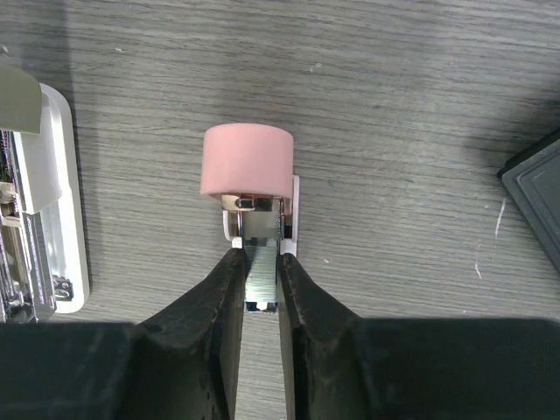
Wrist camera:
Relative to the camera, point (176, 83) sits at a depth of 5.6 in.
The depth of point (271, 122) is 5.8 in.
Depth-wise, of point (276, 381) and point (554, 212), the nearer is point (554, 212).
Of point (188, 233) and point (174, 36), the more remote from the camera is point (188, 233).
